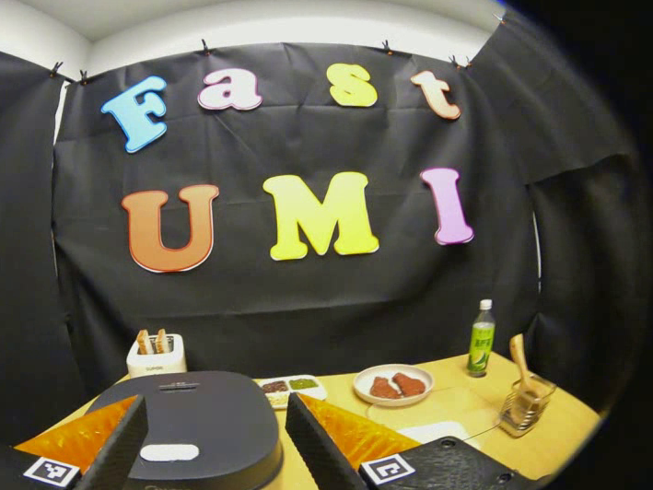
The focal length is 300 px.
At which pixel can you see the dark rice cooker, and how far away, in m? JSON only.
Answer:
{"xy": [199, 440], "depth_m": 0.188}

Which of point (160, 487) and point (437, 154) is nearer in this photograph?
point (160, 487)

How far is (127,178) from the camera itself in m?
0.791

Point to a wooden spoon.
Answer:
(519, 358)

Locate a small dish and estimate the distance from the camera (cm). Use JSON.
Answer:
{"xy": [290, 385], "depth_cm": 65.5}

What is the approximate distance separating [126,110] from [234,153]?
46.9 cm

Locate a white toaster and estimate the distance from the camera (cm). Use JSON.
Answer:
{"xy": [158, 361], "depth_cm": 45.3}

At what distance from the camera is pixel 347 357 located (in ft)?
2.957

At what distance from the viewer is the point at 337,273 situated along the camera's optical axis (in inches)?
36.26

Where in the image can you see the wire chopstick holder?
[524, 406]

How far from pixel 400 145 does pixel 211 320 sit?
0.943 m

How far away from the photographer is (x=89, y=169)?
0.740 m

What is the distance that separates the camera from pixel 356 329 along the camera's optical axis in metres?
0.914

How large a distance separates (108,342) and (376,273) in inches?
36.38

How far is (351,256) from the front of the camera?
94.0 cm

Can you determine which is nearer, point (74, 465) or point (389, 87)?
point (74, 465)

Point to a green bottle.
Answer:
(481,338)

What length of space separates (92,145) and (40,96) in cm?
35.5

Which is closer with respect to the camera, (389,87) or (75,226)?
(75,226)

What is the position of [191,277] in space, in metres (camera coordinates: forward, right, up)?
(0.808, -0.404, -0.110)

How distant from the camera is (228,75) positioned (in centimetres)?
89.5

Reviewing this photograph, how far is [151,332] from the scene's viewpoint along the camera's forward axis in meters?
0.740

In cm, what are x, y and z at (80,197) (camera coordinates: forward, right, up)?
(71.3, -79.1, 21.2)
